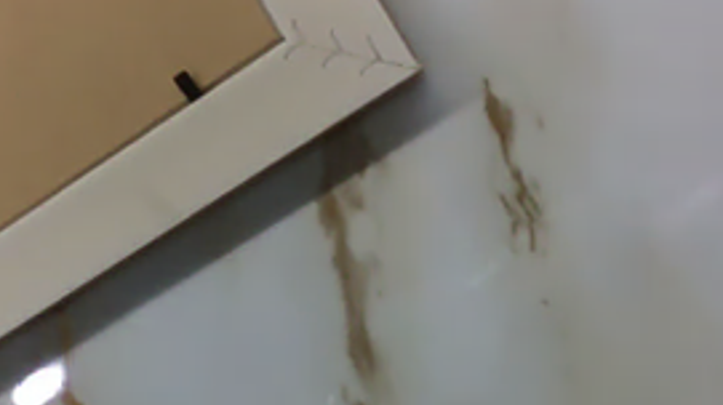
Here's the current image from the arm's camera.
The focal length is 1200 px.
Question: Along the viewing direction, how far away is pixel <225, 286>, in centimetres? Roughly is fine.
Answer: It's 33 centimetres away.

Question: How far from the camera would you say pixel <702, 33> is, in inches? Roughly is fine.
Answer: 12 inches.

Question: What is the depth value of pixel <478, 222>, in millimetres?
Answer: Its depth is about 318 millimetres.

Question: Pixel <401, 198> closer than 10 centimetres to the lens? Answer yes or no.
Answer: No.

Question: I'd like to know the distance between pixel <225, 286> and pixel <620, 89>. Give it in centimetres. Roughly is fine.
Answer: Just about 12 centimetres.

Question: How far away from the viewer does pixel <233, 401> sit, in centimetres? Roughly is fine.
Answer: About 33 centimetres.

